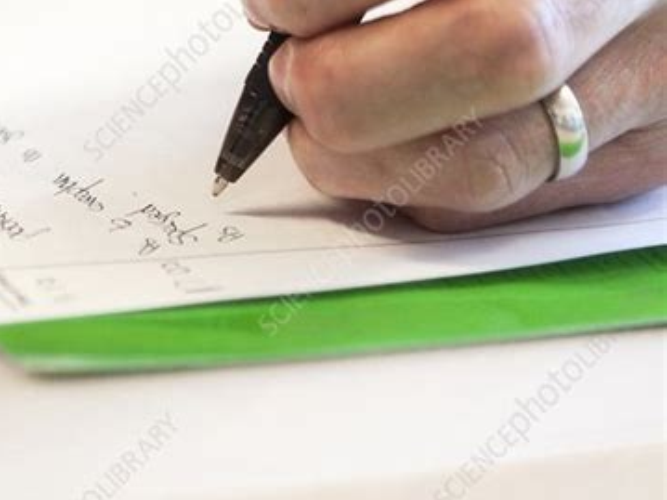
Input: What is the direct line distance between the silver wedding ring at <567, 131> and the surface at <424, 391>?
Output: 0.058 m
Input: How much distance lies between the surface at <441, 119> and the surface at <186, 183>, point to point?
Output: 0.061 m
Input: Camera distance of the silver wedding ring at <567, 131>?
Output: 0.435 m
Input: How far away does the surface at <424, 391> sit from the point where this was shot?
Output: 0.414 m
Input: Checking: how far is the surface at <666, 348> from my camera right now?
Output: 0.427 m
